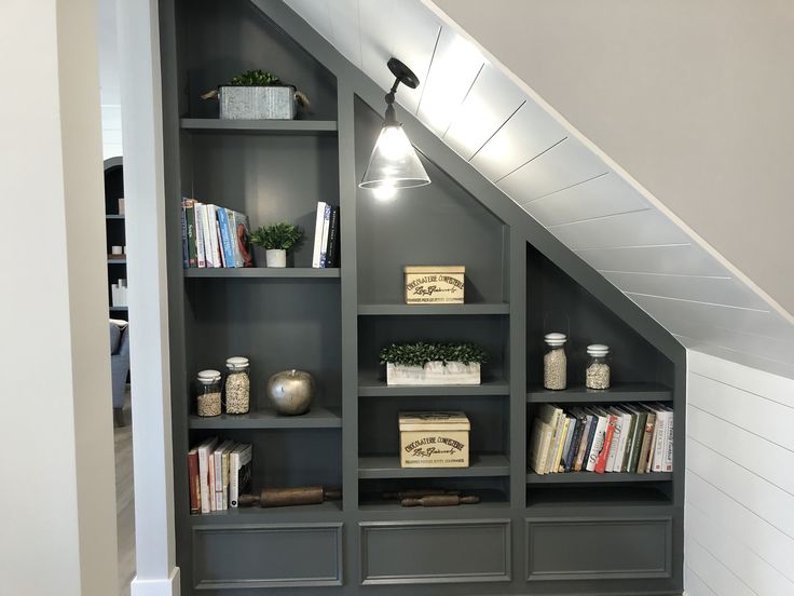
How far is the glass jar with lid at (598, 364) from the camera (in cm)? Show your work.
Edges: (598, 344), (597, 390)
Physical size ≈ 18.7 cm
Apparent size = √((598 − 597)² + (390 − 344)²) = 46 px
Focal length ≈ 630 px
Depth = focal length × physical size ÷ apparent size = 630 × 18.7 ÷ 46 = 256.1 cm
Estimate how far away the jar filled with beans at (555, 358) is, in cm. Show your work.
Edges: (555, 332), (555, 390)
Physical size ≈ 23.5 cm
Apparent size = 390 − 332 = 58 px
Depth = focal length × physical size ÷ apparent size = 630 × 23.5 ÷ 58 = 255.3 cm
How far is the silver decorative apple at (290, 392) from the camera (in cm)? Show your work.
Edges: (291, 369), (291, 415)
Physical size ≈ 18.5 cm
Apparent size = 415 − 369 = 46 px
Depth = focal length × physical size ÷ apparent size = 630 × 18.5 ÷ 46 = 253.4 cm
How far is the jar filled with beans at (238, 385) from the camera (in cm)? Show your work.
Edges: (237, 356), (237, 414)
Physical size ≈ 23.4 cm
Apparent size = 414 − 356 = 58 px
Depth = focal length × physical size ÷ apparent size = 630 × 23.4 ÷ 58 = 254.2 cm
